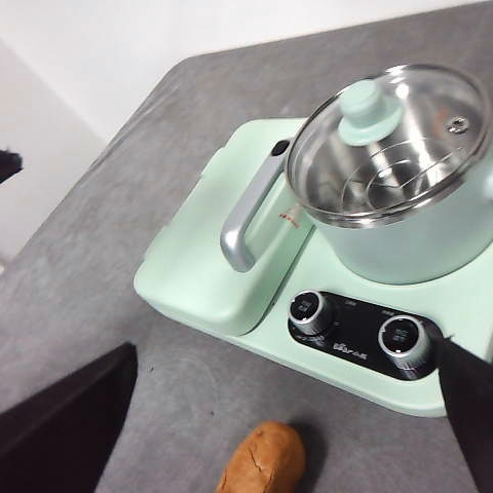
### My hand camera: how far up or down to the potato from my aim? No need to be exact.
Down by 21 centimetres.

### Where's the lid relative to the claw, left or right?
Right.

### In the image seen by the wrist camera, must the arm shift upward or downward to aim at the lid?
Up.

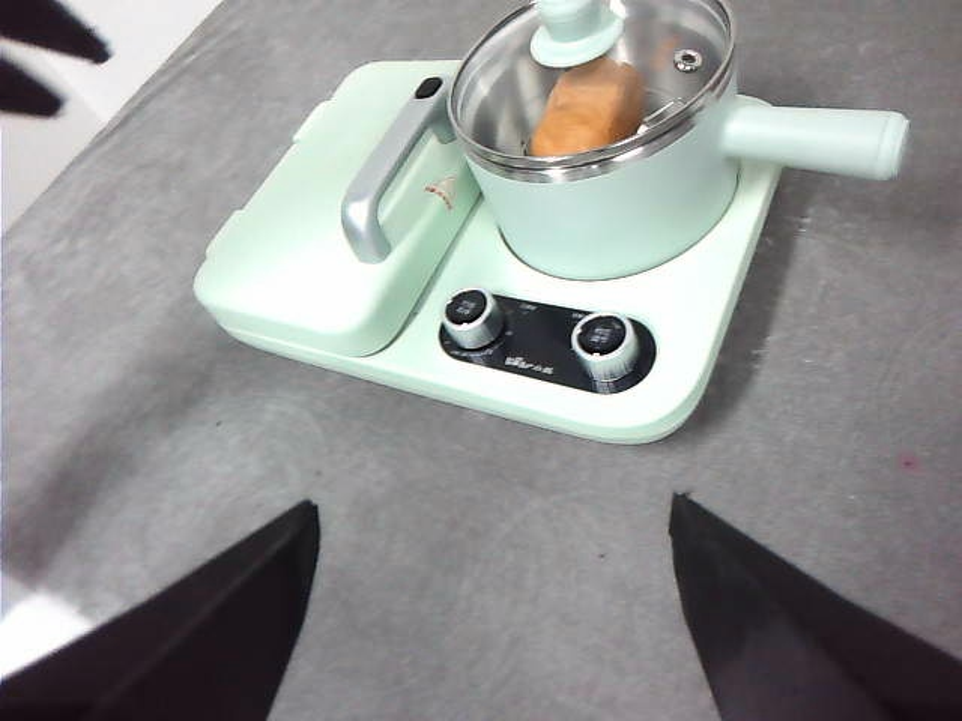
### My hand camera: how far up or down to the lid at pixel <680, 41> from my aim? No need to be exact.
Up by 10 centimetres.

### Where's the lid at pixel <680, 41> relative to the claw, left or right?
Right.

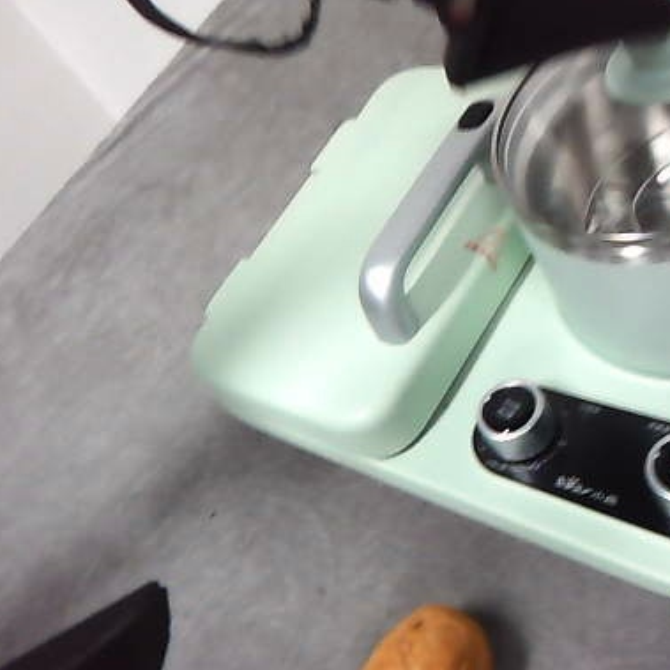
### My hand camera: how far up or down to the lid at pixel <662, 151> from my aim? No need to be exact.
Up by 5 centimetres.

### Where's the lid at pixel <662, 151> relative to the claw, left or right?
Right.

